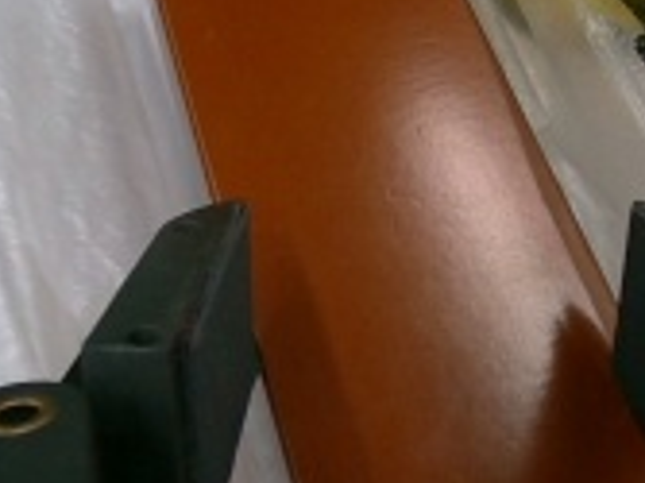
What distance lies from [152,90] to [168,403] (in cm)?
13.7

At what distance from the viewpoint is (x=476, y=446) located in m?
0.098

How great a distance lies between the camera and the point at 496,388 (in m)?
0.102

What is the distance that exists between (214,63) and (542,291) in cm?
7.4

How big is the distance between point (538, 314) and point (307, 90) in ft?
0.188

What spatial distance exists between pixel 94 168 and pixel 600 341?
0.126 metres

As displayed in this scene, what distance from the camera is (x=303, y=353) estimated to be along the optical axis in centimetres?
11.1

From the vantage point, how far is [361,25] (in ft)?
0.485

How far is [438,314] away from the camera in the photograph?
110 millimetres

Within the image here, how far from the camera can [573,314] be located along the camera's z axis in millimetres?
107

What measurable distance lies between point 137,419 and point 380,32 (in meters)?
0.091

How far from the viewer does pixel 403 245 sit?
118 millimetres

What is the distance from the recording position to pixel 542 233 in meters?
0.115

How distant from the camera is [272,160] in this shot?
0.134 meters

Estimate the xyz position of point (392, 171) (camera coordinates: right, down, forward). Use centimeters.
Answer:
(1.1, -1.0, 12.7)

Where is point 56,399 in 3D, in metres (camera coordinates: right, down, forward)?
(-0.022, 0.013, 0.072)

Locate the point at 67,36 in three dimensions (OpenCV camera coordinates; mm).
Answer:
(-61, -49, 204)
